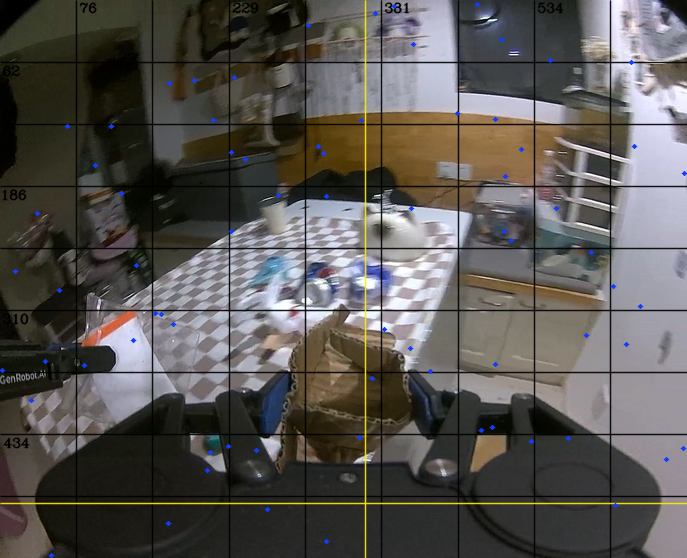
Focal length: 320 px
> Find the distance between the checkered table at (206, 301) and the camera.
66.8 cm
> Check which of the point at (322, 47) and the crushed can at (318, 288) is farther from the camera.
the point at (322, 47)
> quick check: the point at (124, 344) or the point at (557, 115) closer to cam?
the point at (124, 344)
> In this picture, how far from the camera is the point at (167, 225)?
194.7 cm
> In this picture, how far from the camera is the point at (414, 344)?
48.9 cm
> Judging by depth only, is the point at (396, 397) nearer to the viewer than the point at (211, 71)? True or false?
true
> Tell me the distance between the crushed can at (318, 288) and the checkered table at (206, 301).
27.6 cm
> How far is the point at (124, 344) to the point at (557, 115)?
173.6 cm
